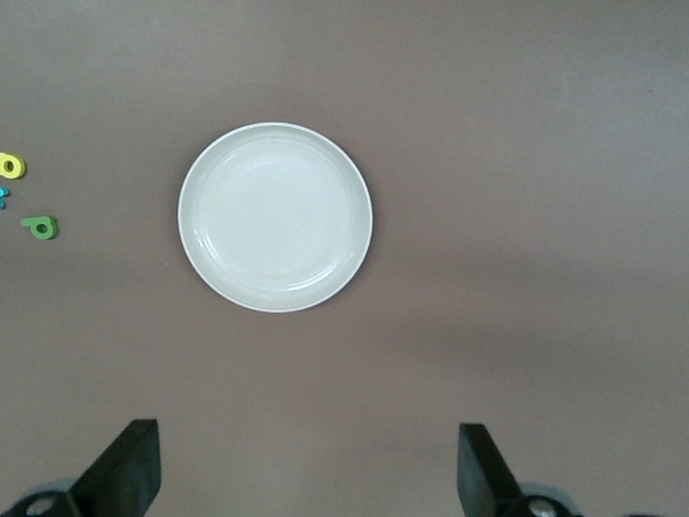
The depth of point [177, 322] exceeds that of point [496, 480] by 46.3 centimeters.
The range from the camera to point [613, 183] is 54.2 centimeters.
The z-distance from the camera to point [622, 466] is 62.8 centimeters.
